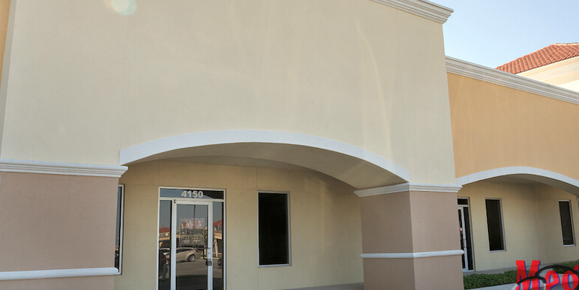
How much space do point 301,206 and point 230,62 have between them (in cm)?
612

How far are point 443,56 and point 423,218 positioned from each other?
169 inches

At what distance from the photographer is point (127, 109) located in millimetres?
9570

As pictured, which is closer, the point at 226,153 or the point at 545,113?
the point at 226,153

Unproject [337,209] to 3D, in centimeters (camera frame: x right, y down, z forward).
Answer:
(143, 189, 1643)

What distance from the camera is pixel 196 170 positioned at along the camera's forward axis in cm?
1422

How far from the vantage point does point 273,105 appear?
11.1m

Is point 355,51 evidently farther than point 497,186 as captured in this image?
No

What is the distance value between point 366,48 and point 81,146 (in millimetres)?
6636

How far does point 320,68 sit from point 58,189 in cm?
569

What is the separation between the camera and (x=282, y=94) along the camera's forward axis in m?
11.2

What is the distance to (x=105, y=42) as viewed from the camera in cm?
961

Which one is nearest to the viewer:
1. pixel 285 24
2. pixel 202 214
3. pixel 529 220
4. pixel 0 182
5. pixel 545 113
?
pixel 0 182

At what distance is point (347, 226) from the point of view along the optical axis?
1656 cm

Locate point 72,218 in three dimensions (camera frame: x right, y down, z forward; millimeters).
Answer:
(-3338, 1127, 8890)

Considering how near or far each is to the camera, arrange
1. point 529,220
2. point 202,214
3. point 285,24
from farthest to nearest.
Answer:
point 529,220 → point 202,214 → point 285,24

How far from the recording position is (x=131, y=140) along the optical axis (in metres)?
9.53

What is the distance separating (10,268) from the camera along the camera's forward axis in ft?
27.4

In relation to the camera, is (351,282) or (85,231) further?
(351,282)

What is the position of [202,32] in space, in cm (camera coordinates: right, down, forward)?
(-163, -212, 1054)

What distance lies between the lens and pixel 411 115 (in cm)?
1318

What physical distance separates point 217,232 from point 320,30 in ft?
19.0

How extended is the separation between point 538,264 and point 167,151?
13073 millimetres
